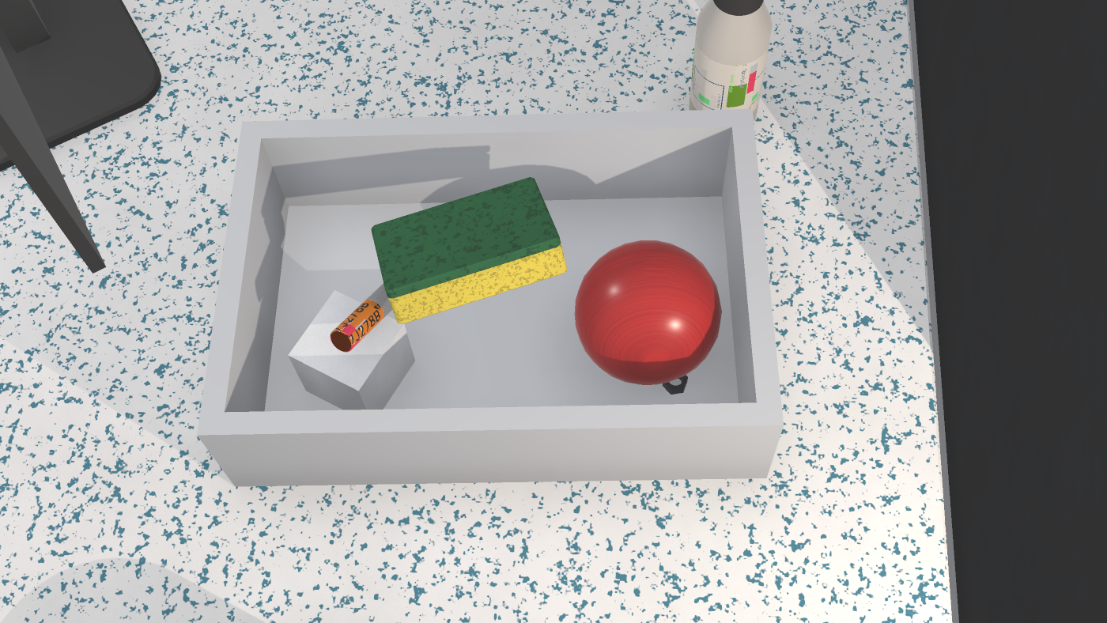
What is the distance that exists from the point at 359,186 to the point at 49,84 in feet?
0.787

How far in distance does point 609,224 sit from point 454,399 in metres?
0.150

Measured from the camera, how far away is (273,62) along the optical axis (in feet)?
2.792

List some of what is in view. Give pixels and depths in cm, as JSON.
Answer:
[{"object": "sponge", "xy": [467, 250], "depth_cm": 66.7}]

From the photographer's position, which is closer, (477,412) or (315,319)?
(477,412)

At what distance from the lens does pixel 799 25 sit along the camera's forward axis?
0.850m

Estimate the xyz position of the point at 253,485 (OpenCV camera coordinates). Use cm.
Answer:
(-17.0, 9.9, 70.3)

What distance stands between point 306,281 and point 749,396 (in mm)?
282

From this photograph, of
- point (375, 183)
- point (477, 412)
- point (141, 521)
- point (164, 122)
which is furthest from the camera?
point (164, 122)

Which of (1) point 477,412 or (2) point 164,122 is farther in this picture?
(2) point 164,122

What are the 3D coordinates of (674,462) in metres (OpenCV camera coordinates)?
(0.066, 0.082, 0.673)

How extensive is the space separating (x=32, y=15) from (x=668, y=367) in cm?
49.7

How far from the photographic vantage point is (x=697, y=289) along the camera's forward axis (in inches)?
26.26

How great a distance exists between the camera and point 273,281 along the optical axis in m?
0.748

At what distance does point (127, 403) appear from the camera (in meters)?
0.731

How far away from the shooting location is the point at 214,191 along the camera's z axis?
31.55 inches

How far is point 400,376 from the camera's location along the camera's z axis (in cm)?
72.4

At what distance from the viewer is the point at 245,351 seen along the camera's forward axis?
685 mm
